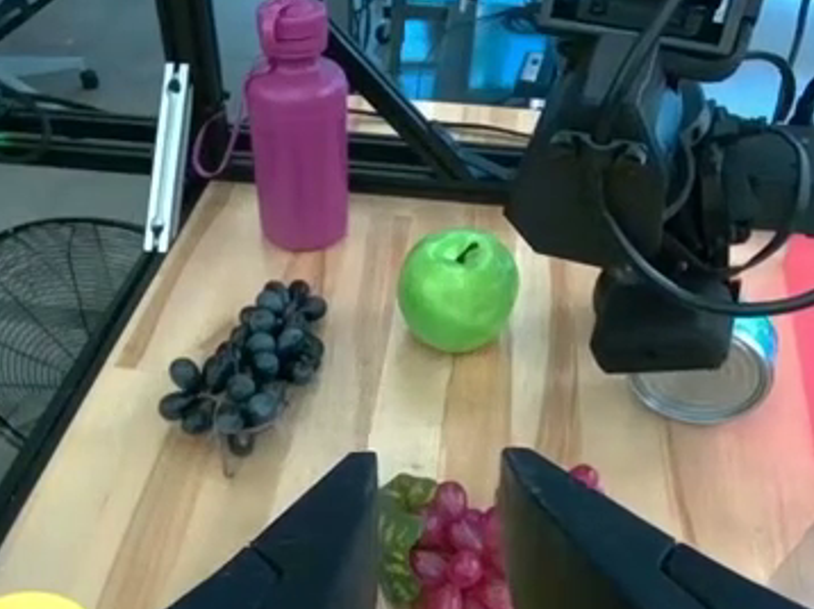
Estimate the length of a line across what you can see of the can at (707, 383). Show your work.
True span ≈ 7.6 cm
Edges: (658, 410), (776, 346)
Span in the image = √((776 − 658)² + (410 − 346)²) = 134 px
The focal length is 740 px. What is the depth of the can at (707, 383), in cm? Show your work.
Distance = focal length × true span ÷ span in the image = 740 × 7.6 ÷ 134 = 42.0 cm
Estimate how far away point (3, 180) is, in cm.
218.6
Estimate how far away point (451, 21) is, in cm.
280.7
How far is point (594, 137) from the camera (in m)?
0.27
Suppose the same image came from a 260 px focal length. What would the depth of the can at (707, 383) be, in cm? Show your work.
Distance = focal length × true span ÷ span in the image = 260 × 7.6 ÷ 134 = 14.7 cm
